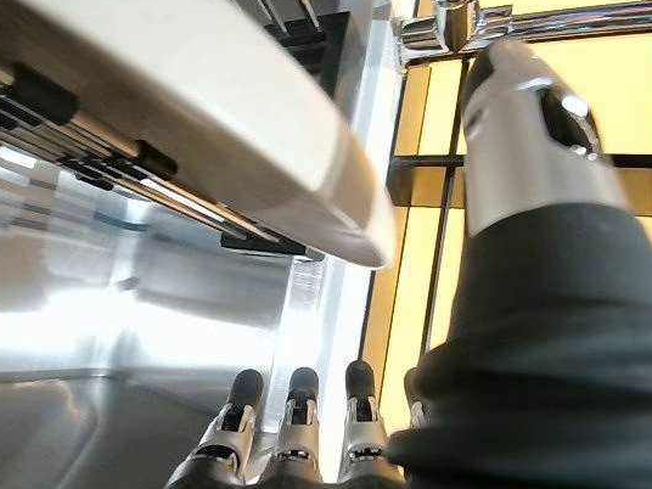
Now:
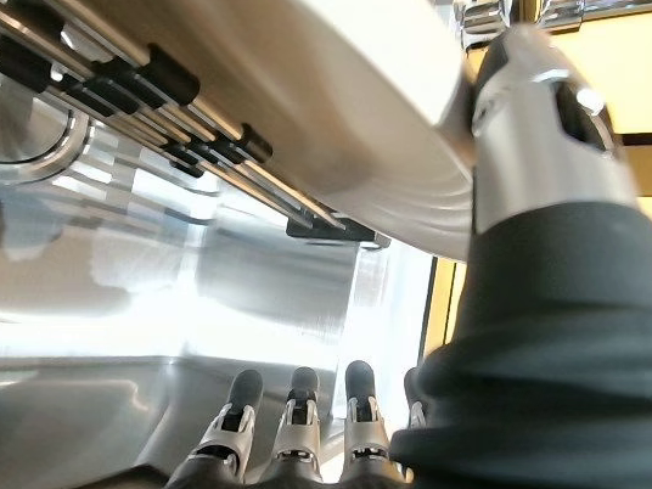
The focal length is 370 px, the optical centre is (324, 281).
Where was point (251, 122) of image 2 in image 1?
[147, 139]
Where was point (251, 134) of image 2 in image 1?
[149, 151]
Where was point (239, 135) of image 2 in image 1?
[134, 153]
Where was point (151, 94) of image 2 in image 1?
[23, 113]
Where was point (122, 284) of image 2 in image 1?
[41, 293]
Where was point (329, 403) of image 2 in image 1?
[255, 415]
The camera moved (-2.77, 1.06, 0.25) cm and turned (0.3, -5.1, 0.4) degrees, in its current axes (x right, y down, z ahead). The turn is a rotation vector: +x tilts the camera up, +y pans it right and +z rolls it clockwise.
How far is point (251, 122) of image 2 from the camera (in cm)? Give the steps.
In image 1: (147, 139)
Lens distortion: small
Corrected for the turn = (147, 139) rotated by (-0.3, 5.1, -0.4) degrees = (185, 148)
Disparity in x = 185 - 251 = -66 px
Pixels from centre = 185 - 324 = -139 px
Depth = (focal length × move right - pixels from centre × move ahead) / disparity = (370 × (-2.77) - (-139) × 0.25) / (-66) = (-1024.9 - (-34.75)) / (-66) = -990.15 / (-66) = 15.0 cm
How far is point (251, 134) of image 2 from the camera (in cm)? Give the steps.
In image 1: (149, 151)
Lens distortion: small
Corrected for the turn = (149, 151) rotated by (-0.3, 5.1, -0.4) degrees = (187, 159)
Disparity in x = 187 - 251 = -64 px
Pixels from centre = 187 - 324 = -137 px
Depth = (focal length × move right - pixels from centre × move ahead) / disparity = (370 × (-2.77) - (-137) × 0.25) / (-64) = (-1024.9 - (-34.25)) / (-64) = -990.65 / (-64) = 15.5 cm
